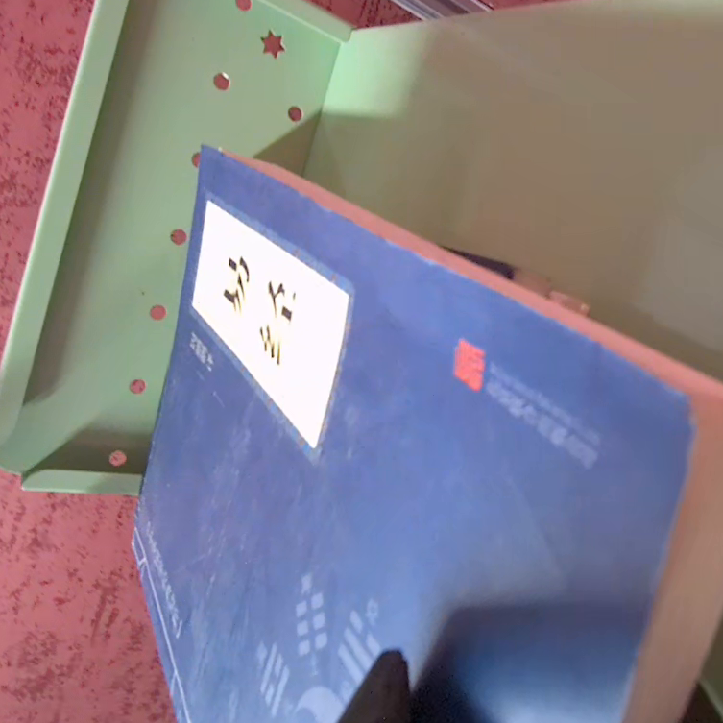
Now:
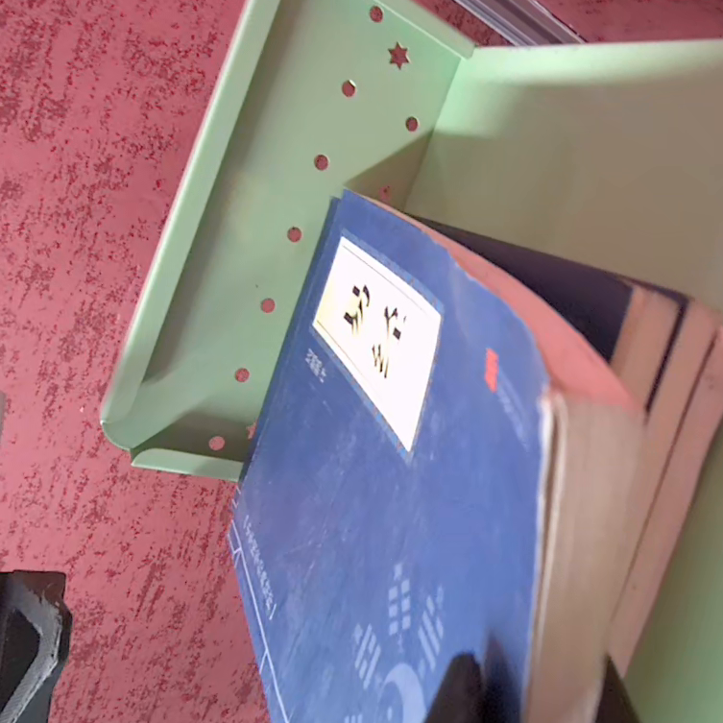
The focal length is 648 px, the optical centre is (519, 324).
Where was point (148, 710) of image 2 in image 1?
out of view
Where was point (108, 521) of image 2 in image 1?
[51, 549]
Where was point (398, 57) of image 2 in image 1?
[273, 45]
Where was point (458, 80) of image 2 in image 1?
[340, 63]
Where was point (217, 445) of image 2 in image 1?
[118, 461]
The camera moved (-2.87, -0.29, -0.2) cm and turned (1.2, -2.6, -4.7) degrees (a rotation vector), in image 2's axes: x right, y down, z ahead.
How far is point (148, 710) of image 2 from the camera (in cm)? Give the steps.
Same point in image 1: out of view, so can't triangulate
Depth by eye ≈ 68.4 cm
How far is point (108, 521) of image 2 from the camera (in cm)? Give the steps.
Same point in image 1: (51, 549)
Lens distortion: small, but non-square pixels can throw off triangulation
Depth by eye ≈ 61.1 cm
